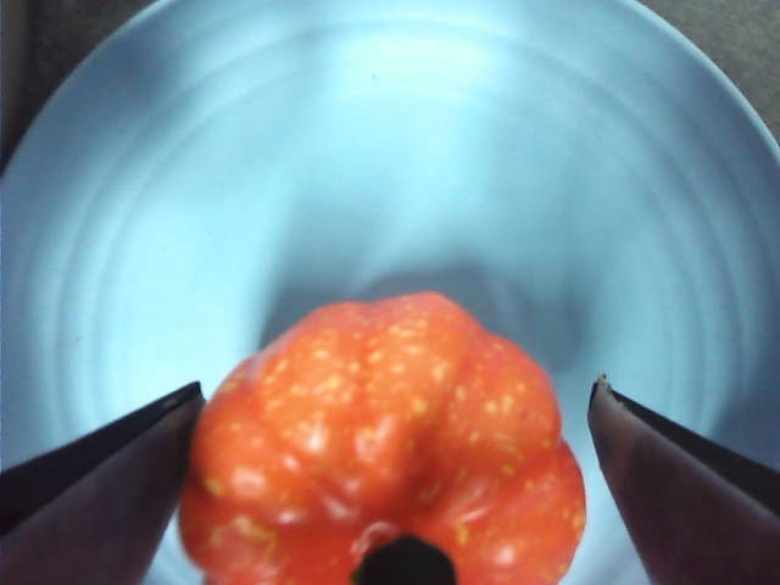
Prompt: In the wrist image, what vertical offset does the plate located at 367,160 have from the end effector's pointing axis (cm)? No need to be exact. Answer in a sentence.
Response: Looking through the wrist camera, the vertical separation between the gripper's forward line and the plate located at 367,160 is 5 cm up.

Prompt: Estimate how much forward motion is left before the fingertips come level with the plate located at 367,160. In cm, please. No need to be exact. Answer in a sentence.
Response: Along where the gripper points, the separation between its tips and the plate located at 367,160 is 4 cm.

Prompt: Are the gripper fingertips closer than 8.4 cm to the pumpkin located at 384,452? Reply YES or NO.
Response: YES

